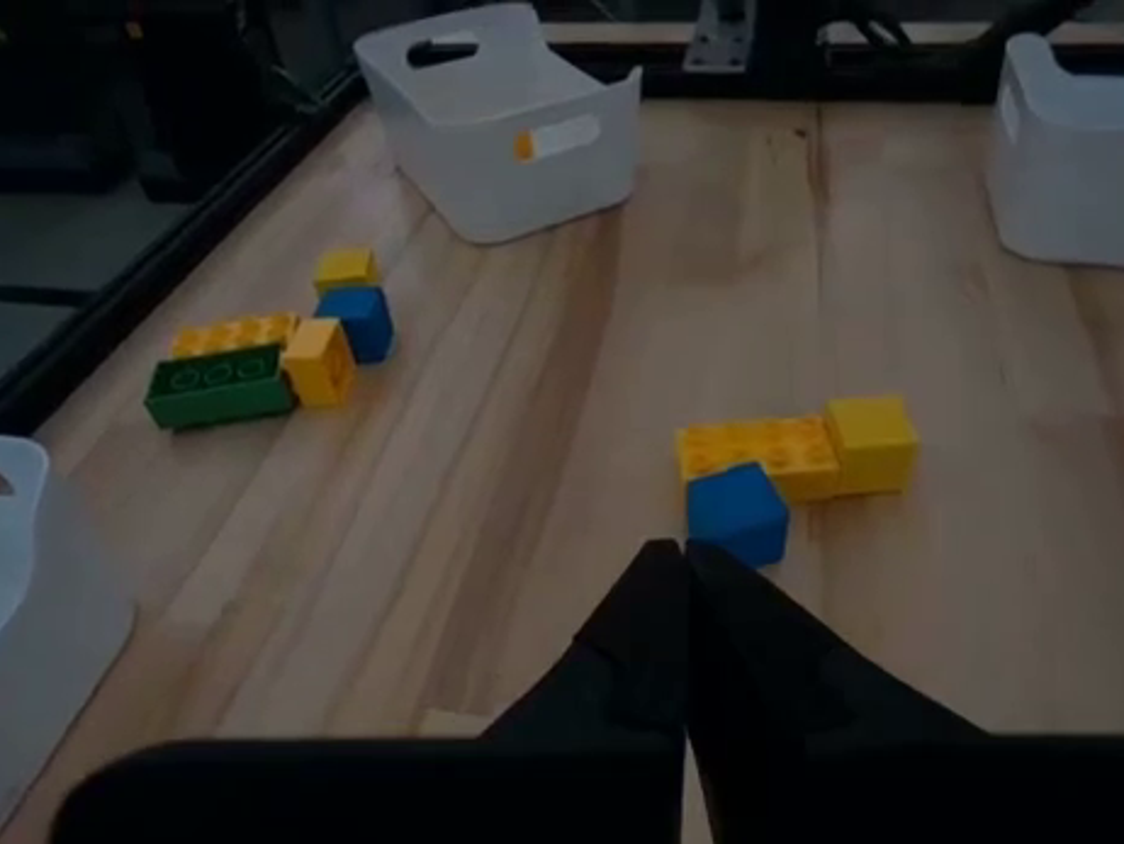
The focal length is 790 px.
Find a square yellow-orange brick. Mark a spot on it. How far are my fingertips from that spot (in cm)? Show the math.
Where the fingertips would meet: at (688, 583), depth ≈ 11.0 cm
Square yellow-orange brick: at (872, 434), depth ≈ 31.8 cm
Ahead = object depth - fingertip depth = 31.8 - 11.0 = 20.8 cm
Right of the fingertips ≈ 9.3 cm
Down from the fingertips ≈ -2.4 cm
Total distance = √(ahead² + right² + down²) = √(20.8² + 9.3² + (-2.4)²) = 22.9 cm
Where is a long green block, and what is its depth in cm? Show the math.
Location: (225, 387)
Edges: (145, 399), (285, 378)
Apparent span = √((285 - 145)² + (399 - 378)²) = 142 px
True span ≈ 6.9 cm
Depth = focal length × true span / apparent span = 790 × 6.9 / 142 = 38.4 cm
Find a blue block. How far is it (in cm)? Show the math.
Location: (738, 511)
Edges: (689, 515), (787, 515)
Apparent span = 787 - 689 = 98 px
True span ≈ 3.6 cm
Depth = focal length × true span / apparent span = 790 × 3.6 / 98 = 29.0 cm
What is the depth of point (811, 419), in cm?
33.6
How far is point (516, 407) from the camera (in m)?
0.39
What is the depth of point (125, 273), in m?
0.46
